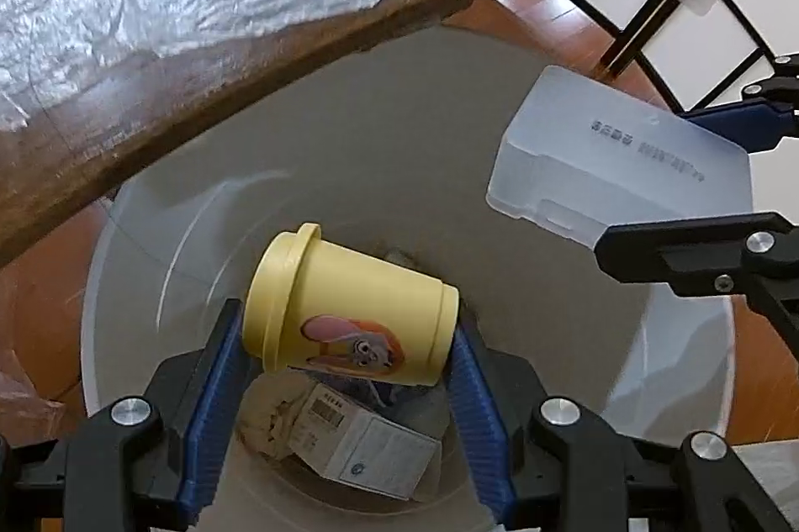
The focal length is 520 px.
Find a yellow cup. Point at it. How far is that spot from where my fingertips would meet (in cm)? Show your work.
Where the fingertips would meet: at (340, 327), depth ≈ 13.1 cm
Yellow cup: at (325, 306), depth ≈ 10.2 cm
Forward = object depth − fingertip depth = 10.2 − 13.1 = -2.9 cm
Right of the fingertips ≈ -0.3 cm
Down from the fingertips ≈ -1.2 cm
Distance = √(forward² + right² + down²) = √((-2.9)² + (-0.3)² + (-1.2)²) = 3.2 cm
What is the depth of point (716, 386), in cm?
17.9
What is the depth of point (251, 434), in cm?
25.9
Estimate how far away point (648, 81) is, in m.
1.118
